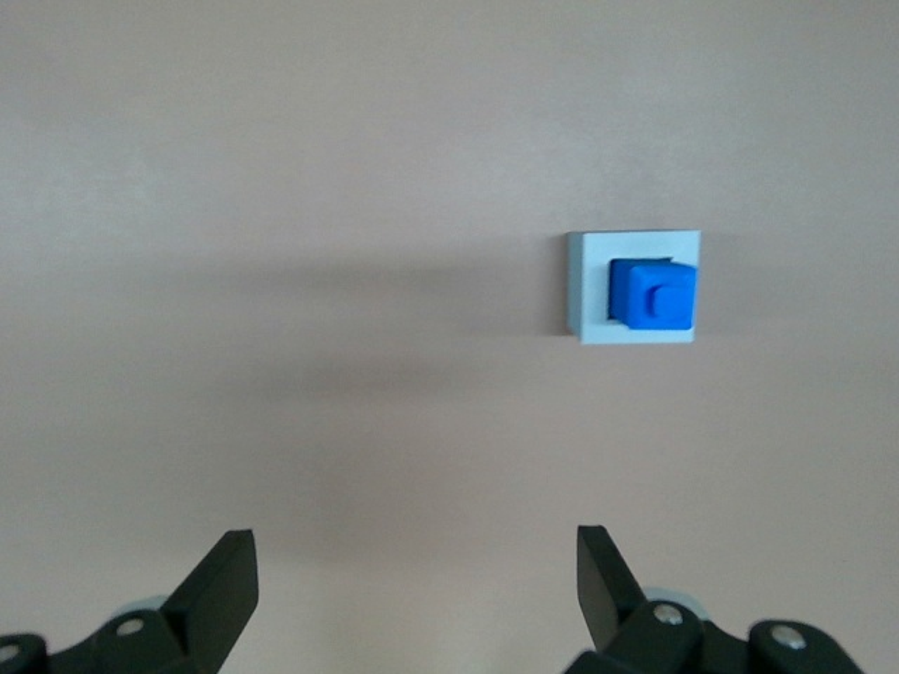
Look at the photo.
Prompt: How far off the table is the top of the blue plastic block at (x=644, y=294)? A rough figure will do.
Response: 6 in.

